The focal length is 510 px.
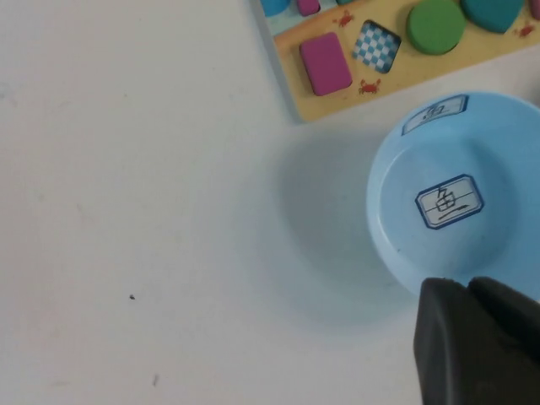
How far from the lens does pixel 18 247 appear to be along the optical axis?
0.311 m

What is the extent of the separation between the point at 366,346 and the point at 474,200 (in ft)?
0.356

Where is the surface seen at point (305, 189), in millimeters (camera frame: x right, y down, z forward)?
(21, -11, 313)

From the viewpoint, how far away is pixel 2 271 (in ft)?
1.017

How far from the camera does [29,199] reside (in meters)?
0.312

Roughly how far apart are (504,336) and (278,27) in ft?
0.883

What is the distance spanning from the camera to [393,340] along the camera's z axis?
30.7cm

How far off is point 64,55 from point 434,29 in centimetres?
22.5

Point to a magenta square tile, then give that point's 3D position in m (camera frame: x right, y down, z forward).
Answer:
(326, 63), at (0.033, -0.087, 0.310)

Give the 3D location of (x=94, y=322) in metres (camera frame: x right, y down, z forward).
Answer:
(-0.106, 0.069, 0.308)

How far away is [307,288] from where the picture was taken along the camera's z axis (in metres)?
0.309

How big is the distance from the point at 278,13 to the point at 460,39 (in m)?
0.110

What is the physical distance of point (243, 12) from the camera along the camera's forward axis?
0.321 m

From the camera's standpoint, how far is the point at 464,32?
0.313 metres

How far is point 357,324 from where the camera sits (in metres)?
0.308
